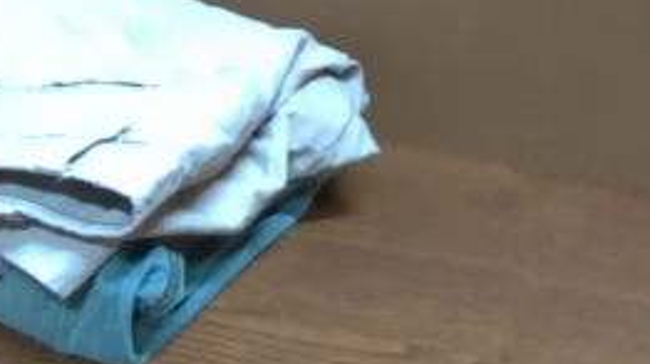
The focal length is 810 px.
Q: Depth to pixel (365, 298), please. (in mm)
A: 437 millimeters
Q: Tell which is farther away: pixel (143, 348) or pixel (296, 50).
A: pixel (296, 50)
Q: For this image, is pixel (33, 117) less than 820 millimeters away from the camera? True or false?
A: true
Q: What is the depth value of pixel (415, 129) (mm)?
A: 622 millimeters
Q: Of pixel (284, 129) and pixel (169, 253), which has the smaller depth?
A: pixel (169, 253)
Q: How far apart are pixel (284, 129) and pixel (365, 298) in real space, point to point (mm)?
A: 104 millimeters
